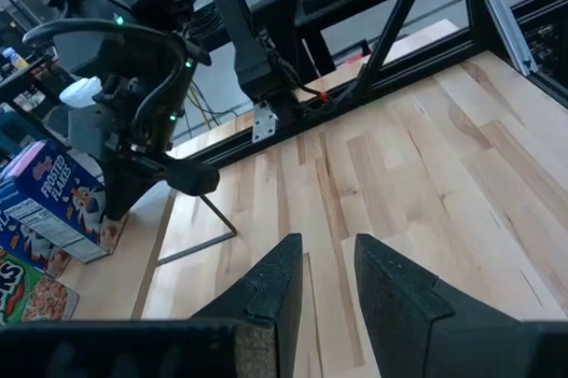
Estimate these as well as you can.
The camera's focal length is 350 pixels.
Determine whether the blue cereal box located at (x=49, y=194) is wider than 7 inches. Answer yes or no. no
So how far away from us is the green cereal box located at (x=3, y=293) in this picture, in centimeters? approx. 29.4 centimeters
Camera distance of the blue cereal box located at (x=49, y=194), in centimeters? approx. 34.8 centimeters
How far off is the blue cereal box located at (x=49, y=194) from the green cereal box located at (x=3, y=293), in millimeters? approx. 99 millimeters
